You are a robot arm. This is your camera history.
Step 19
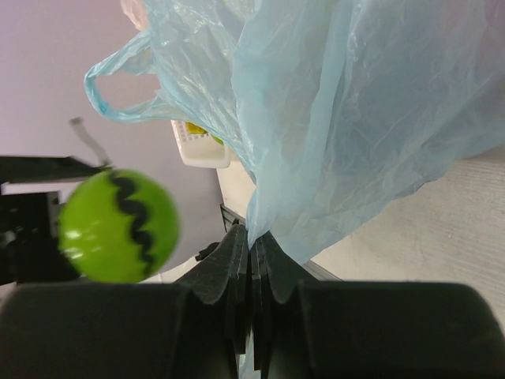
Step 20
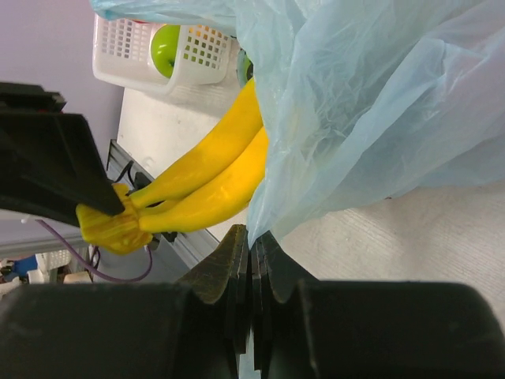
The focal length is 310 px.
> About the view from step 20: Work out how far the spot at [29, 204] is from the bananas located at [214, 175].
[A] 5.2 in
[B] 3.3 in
[A]
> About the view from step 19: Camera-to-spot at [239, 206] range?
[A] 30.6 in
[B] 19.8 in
[A]
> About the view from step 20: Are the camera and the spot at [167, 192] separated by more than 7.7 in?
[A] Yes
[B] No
[A]
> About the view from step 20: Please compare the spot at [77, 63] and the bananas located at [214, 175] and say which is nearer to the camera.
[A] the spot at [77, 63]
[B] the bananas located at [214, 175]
[B]
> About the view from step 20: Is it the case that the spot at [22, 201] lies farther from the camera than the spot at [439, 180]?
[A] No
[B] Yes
[A]
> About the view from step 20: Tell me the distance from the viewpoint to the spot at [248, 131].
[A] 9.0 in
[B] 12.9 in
[A]
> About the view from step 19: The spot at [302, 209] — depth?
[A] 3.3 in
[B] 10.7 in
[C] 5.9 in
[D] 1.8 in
[C]
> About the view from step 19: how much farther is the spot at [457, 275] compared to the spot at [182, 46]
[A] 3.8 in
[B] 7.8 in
[A]
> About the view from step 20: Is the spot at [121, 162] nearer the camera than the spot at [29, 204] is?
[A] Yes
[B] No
[B]
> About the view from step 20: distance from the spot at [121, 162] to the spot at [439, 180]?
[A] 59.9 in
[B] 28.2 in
[B]
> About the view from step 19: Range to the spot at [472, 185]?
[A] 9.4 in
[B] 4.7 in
[A]
